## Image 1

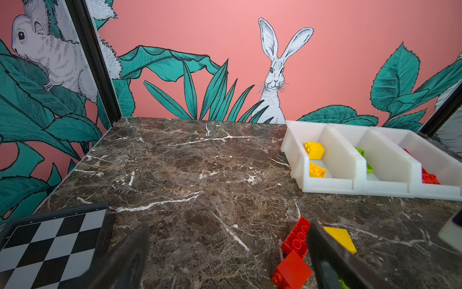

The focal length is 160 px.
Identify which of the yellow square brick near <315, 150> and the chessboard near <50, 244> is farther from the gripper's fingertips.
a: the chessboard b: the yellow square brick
b
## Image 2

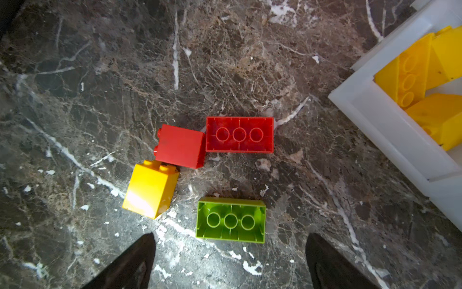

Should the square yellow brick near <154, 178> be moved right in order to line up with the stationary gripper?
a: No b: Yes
b
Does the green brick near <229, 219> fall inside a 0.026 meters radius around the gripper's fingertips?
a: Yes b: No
b
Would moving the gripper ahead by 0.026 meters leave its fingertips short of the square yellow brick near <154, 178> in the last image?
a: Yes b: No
a
